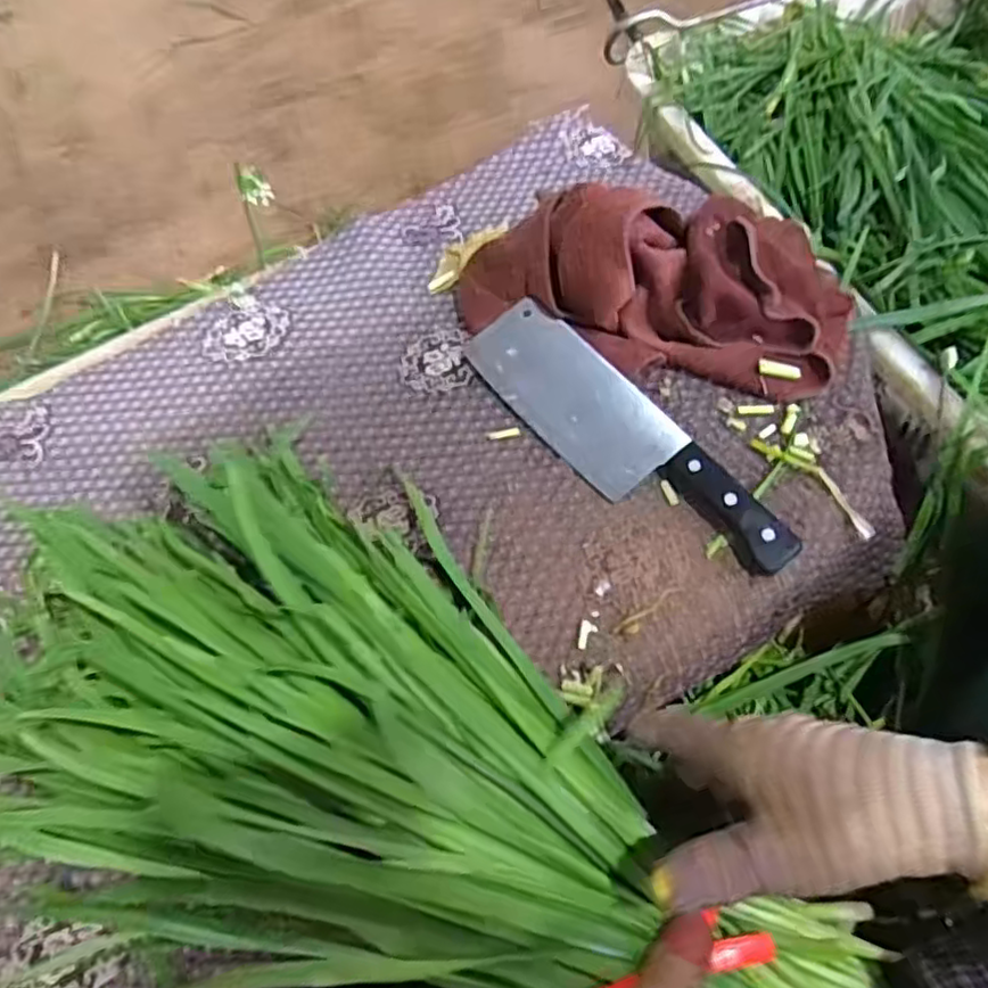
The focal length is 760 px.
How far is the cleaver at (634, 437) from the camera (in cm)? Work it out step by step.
Edge pixels: (491, 322), (770, 576)
Physical size ≈ 24.8 cm
Apparent size = √((770 − 491)² + (576 − 322)²) = 377 px
Depth = focal length × physical size / apparent size = 760 × 24.8 / 377 = 50.0 cm
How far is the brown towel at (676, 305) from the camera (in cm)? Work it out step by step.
Edge pixels: (466, 265), (850, 325)
Physical size ≈ 26.7 cm
Apparent size = √((850 − 466)² + (325 − 265)²) = 389 px
Depth = focal length × physical size / apparent size = 760 × 26.7 / 389 = 52.2 cm
